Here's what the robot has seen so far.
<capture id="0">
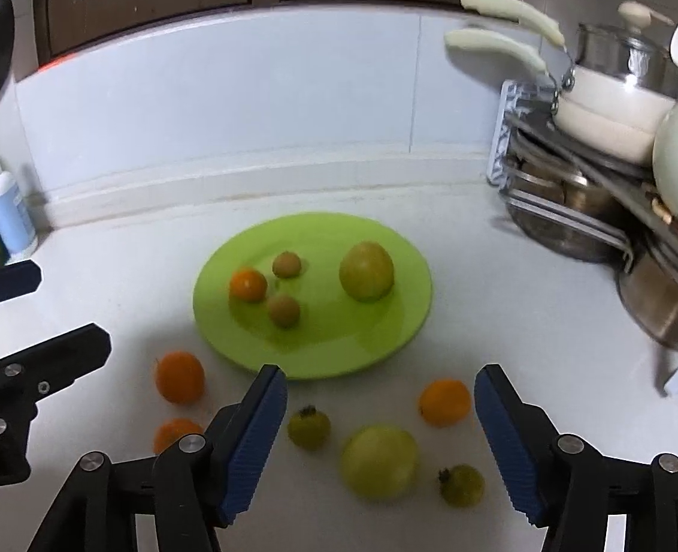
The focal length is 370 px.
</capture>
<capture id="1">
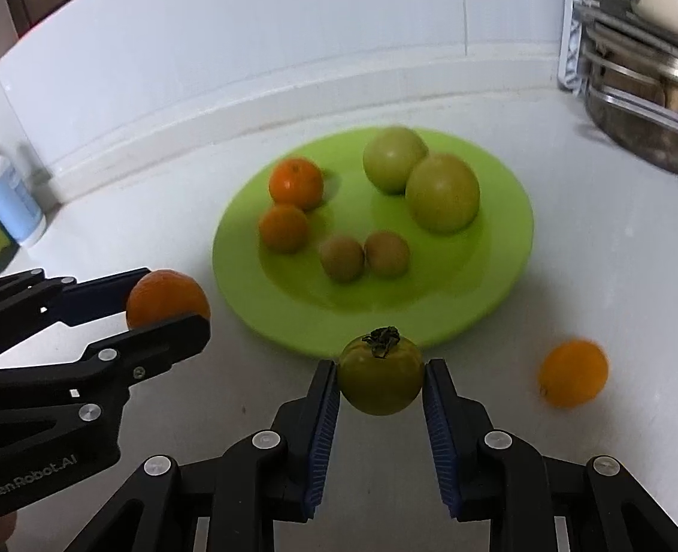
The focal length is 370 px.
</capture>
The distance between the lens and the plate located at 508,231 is 215 millimeters.
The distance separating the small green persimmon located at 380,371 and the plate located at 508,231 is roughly 157 millimeters.
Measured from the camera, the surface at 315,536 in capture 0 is 189 millimeters away.
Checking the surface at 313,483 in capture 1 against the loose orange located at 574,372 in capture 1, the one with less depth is the surface at 313,483 in capture 1.
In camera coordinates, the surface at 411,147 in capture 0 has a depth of 503 millimeters.
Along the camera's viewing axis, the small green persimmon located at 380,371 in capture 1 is 103 millimeters out.
